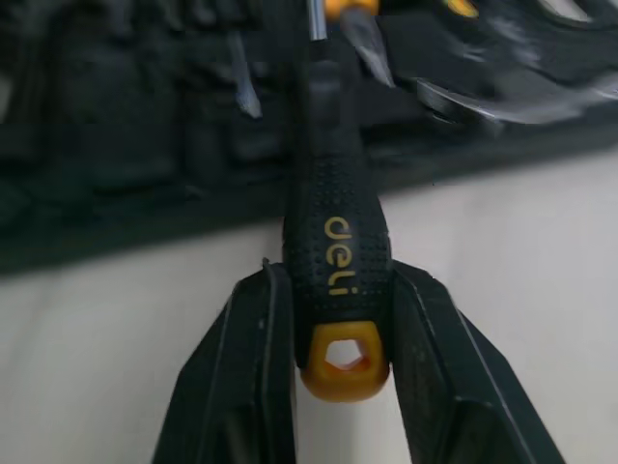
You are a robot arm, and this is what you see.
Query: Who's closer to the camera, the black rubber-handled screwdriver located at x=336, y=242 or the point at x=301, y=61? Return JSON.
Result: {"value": "black rubber-handled screwdriver located at x=336, y=242"}
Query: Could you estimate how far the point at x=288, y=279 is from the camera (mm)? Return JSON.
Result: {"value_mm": 78}
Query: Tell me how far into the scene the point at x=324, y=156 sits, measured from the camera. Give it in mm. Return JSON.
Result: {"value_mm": 94}
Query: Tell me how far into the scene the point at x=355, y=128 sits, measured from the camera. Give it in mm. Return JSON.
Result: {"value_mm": 101}
